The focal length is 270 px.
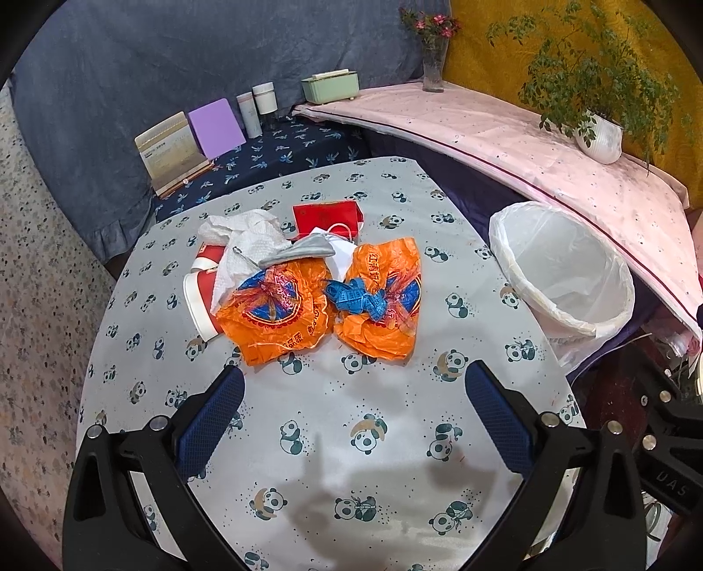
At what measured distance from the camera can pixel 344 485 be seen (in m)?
0.184

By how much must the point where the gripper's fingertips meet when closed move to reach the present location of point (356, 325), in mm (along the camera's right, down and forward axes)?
(4, 3, 122)

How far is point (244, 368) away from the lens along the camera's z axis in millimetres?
268

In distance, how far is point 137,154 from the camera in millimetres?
639

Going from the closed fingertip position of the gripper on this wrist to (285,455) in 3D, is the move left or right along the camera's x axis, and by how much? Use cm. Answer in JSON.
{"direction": "left", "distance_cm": 6.1}

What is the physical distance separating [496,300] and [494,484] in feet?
0.649

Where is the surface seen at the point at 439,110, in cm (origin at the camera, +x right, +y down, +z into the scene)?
(27.5, -55.5, 69.6)

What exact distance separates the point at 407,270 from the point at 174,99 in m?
1.016

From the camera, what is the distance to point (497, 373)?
0.228 metres

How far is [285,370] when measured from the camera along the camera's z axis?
263mm

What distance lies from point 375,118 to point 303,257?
0.585 meters

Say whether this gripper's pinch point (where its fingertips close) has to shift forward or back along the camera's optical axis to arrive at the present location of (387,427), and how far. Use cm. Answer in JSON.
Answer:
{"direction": "forward", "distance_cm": 8.4}

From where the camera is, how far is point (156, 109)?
0.612 metres

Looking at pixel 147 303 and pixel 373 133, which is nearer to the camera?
pixel 147 303

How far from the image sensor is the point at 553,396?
198 millimetres

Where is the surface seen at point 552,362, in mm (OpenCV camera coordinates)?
(212, 82, 220)

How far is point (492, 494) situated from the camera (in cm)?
15.6

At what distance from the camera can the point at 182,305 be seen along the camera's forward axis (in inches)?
13.34

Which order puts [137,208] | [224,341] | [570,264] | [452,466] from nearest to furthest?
[452,466] < [224,341] < [570,264] < [137,208]

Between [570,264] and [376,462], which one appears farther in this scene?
[570,264]

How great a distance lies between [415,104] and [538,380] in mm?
890

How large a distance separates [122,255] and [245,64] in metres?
0.840

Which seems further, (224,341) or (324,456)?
(224,341)

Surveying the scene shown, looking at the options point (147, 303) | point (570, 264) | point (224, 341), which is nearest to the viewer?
point (224, 341)

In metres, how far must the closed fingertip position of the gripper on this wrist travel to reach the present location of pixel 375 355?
0.125

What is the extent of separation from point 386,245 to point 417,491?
0.865 feet

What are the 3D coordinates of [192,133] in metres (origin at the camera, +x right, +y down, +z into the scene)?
(-0.590, -0.561, 0.753)
